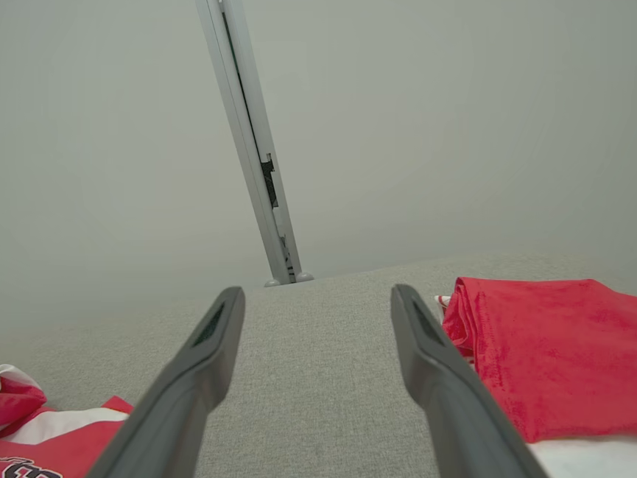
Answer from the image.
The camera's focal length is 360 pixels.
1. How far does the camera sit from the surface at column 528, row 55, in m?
Somewhere near 0.631 meters.
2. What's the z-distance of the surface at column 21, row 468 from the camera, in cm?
Roughly 18.3 centimeters.
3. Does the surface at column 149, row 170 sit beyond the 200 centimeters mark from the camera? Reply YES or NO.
NO
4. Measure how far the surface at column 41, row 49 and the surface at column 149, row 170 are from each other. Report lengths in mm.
Somewhere around 257 millimeters.
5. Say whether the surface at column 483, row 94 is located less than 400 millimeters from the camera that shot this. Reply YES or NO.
NO
